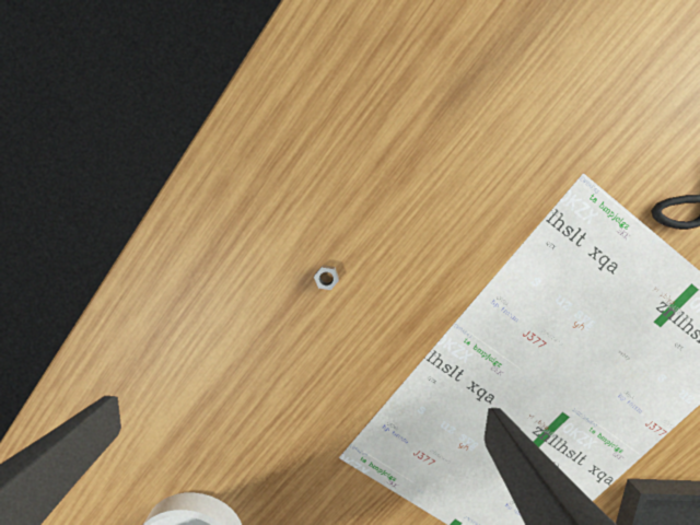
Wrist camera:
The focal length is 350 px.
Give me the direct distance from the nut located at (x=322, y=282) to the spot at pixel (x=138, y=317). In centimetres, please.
around 14.9 cm
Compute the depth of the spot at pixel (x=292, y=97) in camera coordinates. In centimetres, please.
around 24.0 cm
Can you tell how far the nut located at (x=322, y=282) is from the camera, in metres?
around 0.266 m
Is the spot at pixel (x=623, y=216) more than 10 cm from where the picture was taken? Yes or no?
yes
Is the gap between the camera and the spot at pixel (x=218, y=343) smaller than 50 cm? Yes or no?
yes
